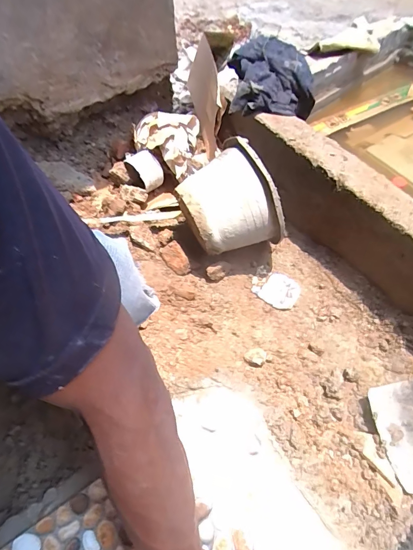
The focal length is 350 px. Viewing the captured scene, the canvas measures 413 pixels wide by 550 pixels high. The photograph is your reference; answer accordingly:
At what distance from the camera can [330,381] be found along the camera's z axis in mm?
640

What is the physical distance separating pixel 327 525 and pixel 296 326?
33.9cm

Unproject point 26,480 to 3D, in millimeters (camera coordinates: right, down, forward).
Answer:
(-248, 283, 478)

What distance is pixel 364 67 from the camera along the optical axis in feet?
3.234

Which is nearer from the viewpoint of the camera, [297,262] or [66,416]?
[66,416]

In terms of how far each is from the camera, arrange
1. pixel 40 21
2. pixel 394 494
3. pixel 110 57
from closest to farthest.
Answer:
pixel 394 494 < pixel 40 21 < pixel 110 57

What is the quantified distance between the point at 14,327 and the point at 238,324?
1.822 feet

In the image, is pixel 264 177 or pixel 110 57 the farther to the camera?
pixel 110 57

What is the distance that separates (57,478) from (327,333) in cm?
52.3

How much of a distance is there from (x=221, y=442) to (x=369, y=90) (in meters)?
1.047

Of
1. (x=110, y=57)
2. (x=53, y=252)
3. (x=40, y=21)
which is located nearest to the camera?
(x=53, y=252)

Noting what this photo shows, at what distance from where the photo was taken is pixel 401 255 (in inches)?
24.27

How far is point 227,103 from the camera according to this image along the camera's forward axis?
77.7 cm

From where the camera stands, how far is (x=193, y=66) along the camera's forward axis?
934 mm

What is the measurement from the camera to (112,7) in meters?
0.666

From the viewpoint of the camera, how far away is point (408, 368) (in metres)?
0.657

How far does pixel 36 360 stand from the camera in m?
0.188

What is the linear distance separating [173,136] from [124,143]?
0.171m

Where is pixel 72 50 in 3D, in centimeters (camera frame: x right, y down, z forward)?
(-27.0, -45.2, 69.2)

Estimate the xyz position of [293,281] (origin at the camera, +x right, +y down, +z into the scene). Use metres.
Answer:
(0.187, 0.014, 0.744)

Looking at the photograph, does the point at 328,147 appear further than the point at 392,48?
No

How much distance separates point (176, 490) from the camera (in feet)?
0.876

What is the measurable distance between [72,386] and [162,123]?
70.6cm
